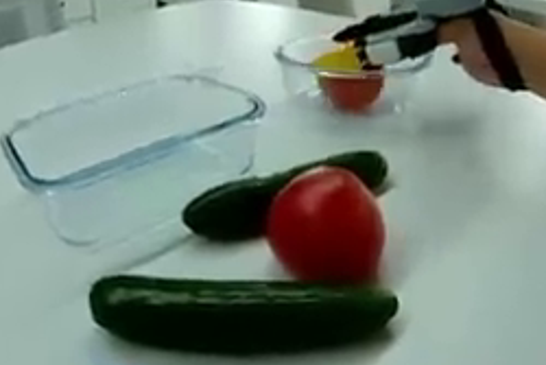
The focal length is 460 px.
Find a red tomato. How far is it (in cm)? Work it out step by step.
Location: (326, 224)
Edges: (267, 226), (383, 226)
Size in pixels = 383 - 267 = 116 px
Real size ≈ 6.3 cm
Distance from the camera = focal length × real size / size in pixels = 460 × 6.3 / 116 = 25.0 cm
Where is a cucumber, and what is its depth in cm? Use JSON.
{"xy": [243, 313], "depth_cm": 21.0}
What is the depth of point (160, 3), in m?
2.562
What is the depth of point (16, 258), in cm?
27.2
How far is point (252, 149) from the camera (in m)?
0.373
